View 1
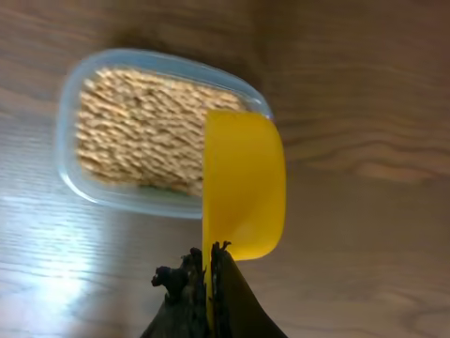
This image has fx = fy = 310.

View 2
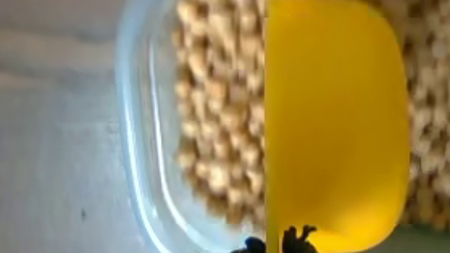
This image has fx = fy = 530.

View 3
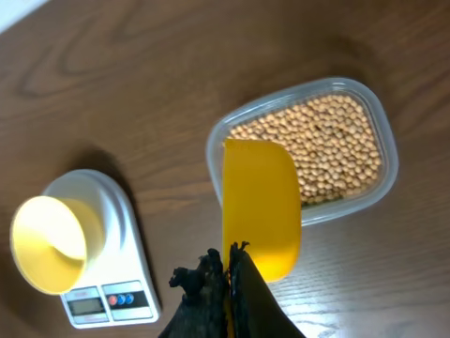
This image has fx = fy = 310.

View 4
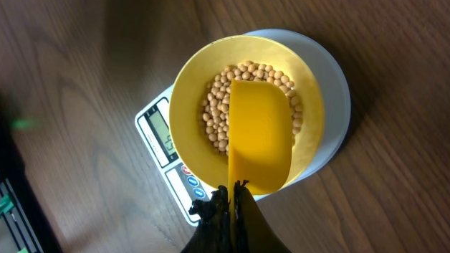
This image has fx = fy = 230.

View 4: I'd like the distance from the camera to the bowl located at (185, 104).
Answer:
7.8 inches.
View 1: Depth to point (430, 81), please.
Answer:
14.3 inches.
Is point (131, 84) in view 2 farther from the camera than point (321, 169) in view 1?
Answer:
No.
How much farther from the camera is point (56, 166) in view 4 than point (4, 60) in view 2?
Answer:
5.2 inches.
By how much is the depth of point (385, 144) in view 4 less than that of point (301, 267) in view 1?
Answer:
7.2 inches.
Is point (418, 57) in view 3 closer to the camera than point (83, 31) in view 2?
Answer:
No.
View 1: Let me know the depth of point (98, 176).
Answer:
9.3 inches.
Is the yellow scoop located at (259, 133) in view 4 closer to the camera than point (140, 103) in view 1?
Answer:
Yes.
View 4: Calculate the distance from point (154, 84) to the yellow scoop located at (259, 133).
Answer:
8.3 inches.
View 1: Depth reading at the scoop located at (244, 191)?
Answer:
4.4 inches.
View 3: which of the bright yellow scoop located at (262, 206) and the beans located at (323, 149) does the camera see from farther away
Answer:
The beans.
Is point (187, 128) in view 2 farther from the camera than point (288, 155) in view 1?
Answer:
No.
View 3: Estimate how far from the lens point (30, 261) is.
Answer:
15.0 inches.
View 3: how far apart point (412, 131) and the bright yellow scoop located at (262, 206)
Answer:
10.7 inches.
